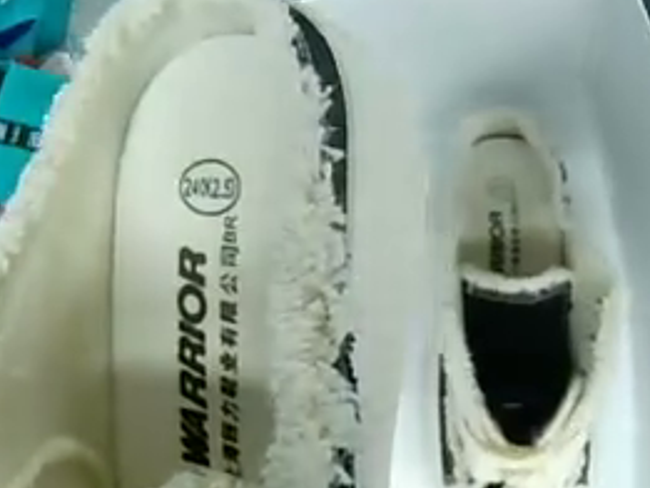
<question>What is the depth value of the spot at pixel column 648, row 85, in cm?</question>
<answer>19.1 cm, roughly.</answer>
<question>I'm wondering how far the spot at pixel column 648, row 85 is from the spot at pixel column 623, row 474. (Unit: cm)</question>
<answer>I get 22.7 cm.</answer>
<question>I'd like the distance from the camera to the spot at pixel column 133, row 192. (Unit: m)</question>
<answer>Looks like 0.119 m.</answer>
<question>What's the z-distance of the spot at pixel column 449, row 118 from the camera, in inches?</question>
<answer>I'd say 12.9 in.</answer>
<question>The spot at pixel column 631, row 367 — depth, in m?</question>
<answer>Its depth is about 0.273 m.</answer>
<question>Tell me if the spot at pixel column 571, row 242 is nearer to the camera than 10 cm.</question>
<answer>No.</answer>
